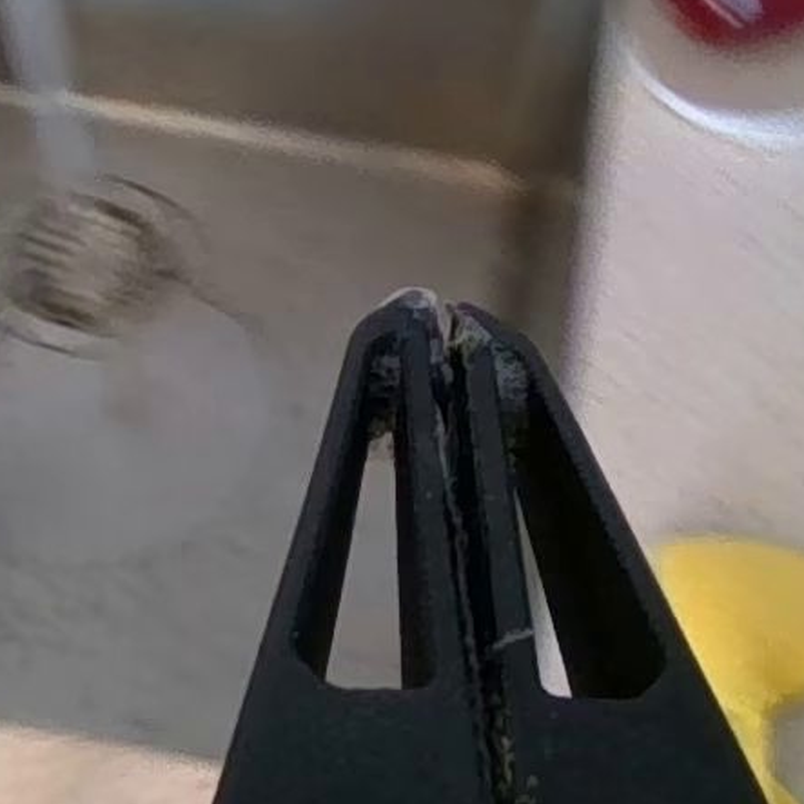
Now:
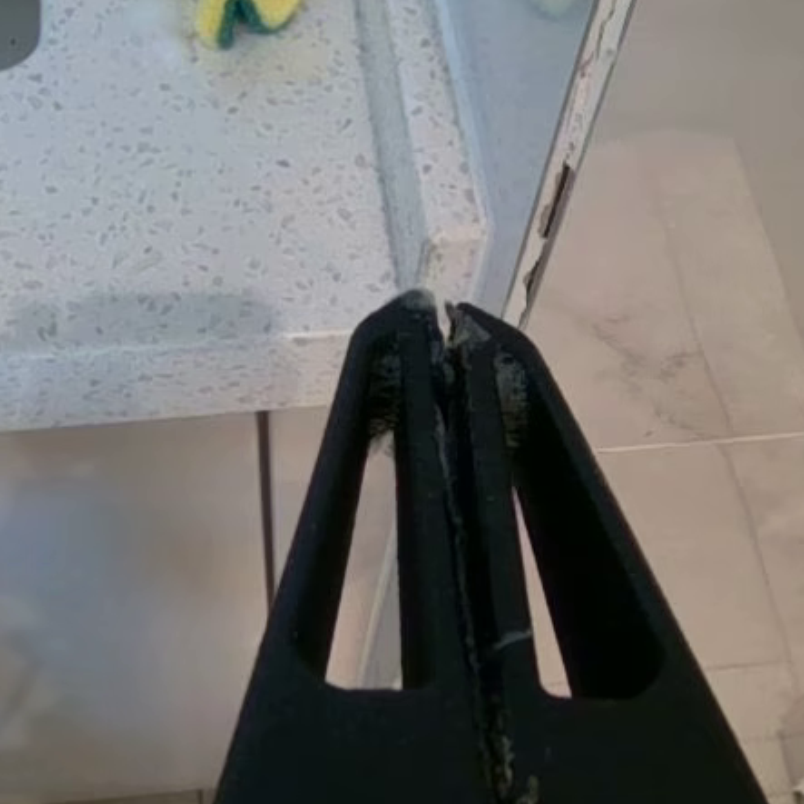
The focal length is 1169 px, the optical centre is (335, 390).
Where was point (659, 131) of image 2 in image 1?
out of view
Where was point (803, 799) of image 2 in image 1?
out of view
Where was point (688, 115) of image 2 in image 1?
out of view
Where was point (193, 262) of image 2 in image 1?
out of view
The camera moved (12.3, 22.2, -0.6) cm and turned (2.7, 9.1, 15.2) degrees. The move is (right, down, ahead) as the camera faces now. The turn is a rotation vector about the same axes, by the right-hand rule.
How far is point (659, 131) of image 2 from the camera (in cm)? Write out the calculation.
In image 1: out of view, so can't triangulate
Estimated depth ≈ 21.5 cm
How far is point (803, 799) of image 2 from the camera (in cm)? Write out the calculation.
In image 1: out of view, so can't triangulate
Estimated depth ≈ 107.4 cm
